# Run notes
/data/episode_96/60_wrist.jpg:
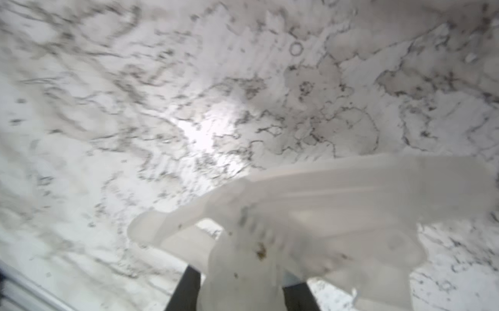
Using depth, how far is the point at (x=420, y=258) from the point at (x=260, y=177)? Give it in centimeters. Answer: 8.8
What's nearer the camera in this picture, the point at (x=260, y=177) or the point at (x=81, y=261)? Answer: point at (x=260, y=177)
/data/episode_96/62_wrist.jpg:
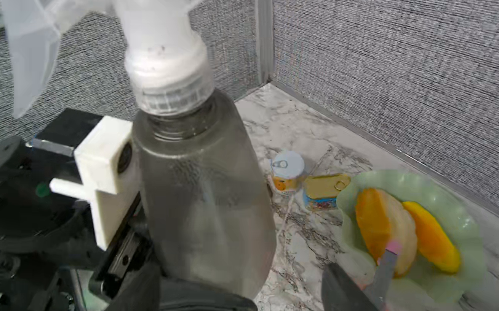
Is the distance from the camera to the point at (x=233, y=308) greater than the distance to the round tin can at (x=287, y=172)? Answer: Nope
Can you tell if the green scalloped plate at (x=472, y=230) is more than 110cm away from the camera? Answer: Nope
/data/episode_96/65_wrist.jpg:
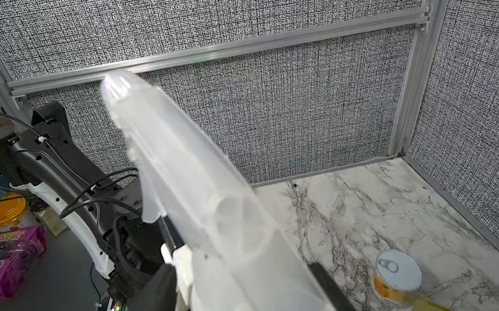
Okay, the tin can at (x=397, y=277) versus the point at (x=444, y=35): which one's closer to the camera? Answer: tin can at (x=397, y=277)
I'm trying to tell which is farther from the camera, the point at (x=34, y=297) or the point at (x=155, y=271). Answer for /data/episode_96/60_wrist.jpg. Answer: point at (x=34, y=297)
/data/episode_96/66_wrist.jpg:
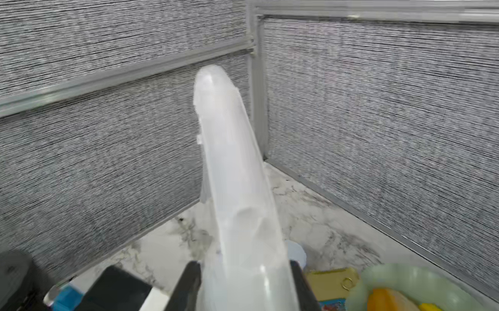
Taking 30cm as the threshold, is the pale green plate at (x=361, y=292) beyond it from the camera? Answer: Yep
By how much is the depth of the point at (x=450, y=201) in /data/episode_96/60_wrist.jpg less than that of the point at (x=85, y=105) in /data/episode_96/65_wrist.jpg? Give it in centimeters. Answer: 51.2
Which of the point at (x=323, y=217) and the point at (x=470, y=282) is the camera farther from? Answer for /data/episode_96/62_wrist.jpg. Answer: point at (x=323, y=217)
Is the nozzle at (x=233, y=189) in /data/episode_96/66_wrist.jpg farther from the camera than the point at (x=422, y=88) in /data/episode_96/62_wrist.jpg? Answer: Nope
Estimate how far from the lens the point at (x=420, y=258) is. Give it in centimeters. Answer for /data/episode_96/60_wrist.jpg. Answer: 13.3
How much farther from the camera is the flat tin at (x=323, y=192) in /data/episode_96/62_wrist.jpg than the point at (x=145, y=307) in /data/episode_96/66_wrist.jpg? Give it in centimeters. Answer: 43.1
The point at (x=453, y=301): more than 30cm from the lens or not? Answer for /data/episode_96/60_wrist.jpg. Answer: Nope
